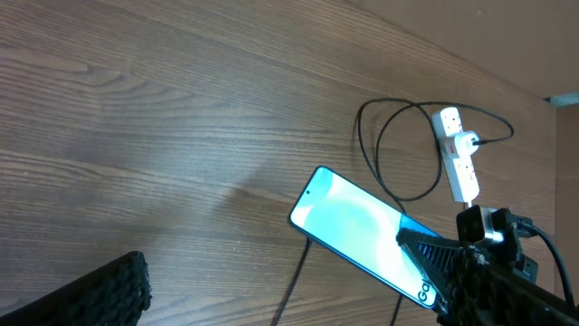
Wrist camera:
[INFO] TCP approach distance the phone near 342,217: 16.6 centimeters.
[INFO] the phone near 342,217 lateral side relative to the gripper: Right.
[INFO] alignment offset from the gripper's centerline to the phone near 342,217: Right: 5.2 centimeters / down: 10.3 centimeters.
